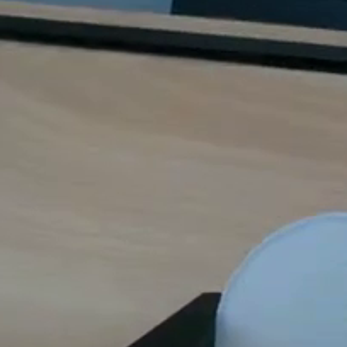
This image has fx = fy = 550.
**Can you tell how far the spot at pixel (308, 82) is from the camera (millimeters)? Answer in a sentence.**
Measured from the camera, the spot at pixel (308, 82) is 180 millimeters away.

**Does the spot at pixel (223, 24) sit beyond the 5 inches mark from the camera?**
Yep.

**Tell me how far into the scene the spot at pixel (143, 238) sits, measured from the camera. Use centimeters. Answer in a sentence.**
The camera is separated from the spot at pixel (143, 238) by 17.8 centimeters.

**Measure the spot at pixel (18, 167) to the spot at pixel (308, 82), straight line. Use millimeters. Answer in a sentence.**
Between the spot at pixel (18, 167) and the spot at pixel (308, 82), the distance is 99 millimeters.

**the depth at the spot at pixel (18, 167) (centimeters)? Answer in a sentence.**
Seen from the camera, the spot at pixel (18, 167) lies at a depth of 19.4 centimeters.

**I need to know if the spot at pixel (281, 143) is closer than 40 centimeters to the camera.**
Yep.

